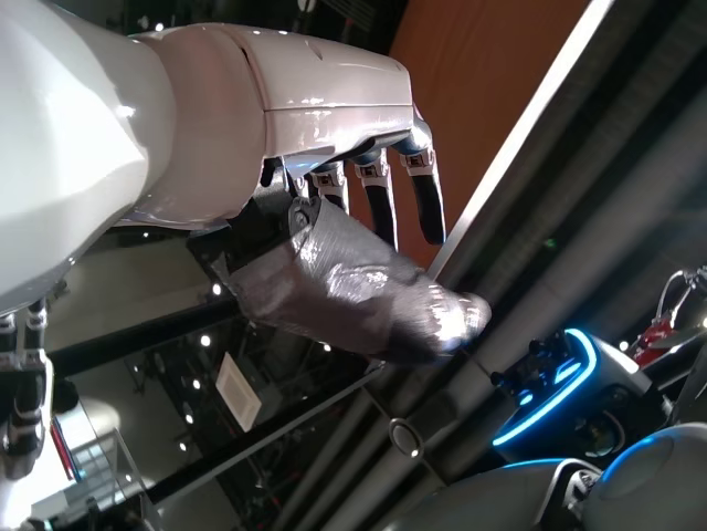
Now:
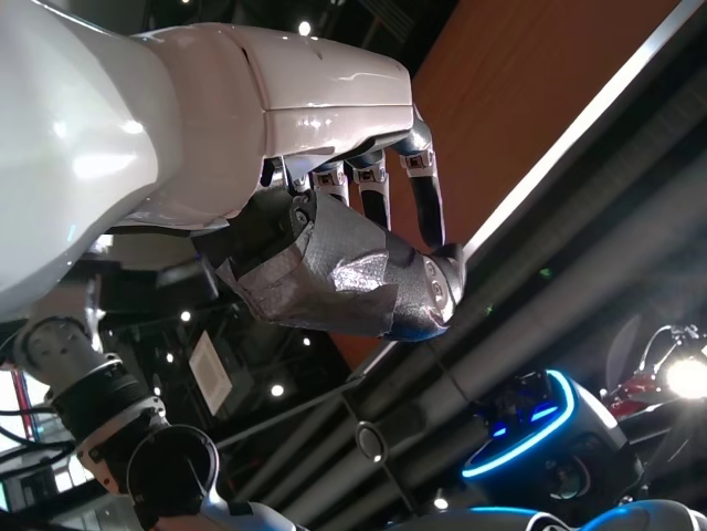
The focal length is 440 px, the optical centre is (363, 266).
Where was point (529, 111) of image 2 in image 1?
[506, 74]
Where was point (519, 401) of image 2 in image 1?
[541, 364]
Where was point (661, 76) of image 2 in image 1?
[640, 28]
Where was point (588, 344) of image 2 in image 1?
[608, 308]
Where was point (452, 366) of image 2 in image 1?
[476, 351]
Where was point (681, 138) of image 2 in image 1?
[670, 87]
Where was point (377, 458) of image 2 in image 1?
[414, 453]
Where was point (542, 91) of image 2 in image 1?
[516, 52]
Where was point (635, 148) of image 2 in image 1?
[625, 104]
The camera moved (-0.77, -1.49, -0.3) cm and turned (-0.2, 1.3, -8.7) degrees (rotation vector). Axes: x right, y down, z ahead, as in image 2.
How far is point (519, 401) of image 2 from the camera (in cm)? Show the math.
Match in image 1: (541, 364)
Lens distortion: small
With the camera's turn undone = (541, 364) rotated by (0.2, -1.3, 8.7) degrees = (513, 386)
Shift in y = 386 - 401 = -15 px
Pixels from centre = 386 - 266 = 120 px
Depth = (focal length * move down - pixels from centre * move ahead) / shift = (440 * (-1.49) - 120 * (-0.3)) / (-15) = (-655.6 - (-36)) / (-15) = -619.6 / (-15) = 41.3 cm
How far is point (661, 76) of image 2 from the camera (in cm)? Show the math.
Match in image 1: (640, 28)
Lens distortion: small
With the camera's turn undone = (640, 28) rotated by (0.2, -1.3, 8.7) degrees = (659, 73)
Shift in y = 73 - 76 = -3 px, too small to triangulate
Depth ~ 182.6 cm
